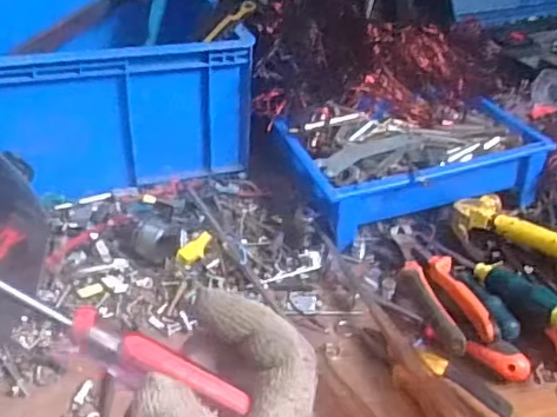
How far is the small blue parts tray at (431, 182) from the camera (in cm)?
82.2
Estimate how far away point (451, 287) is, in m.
0.652
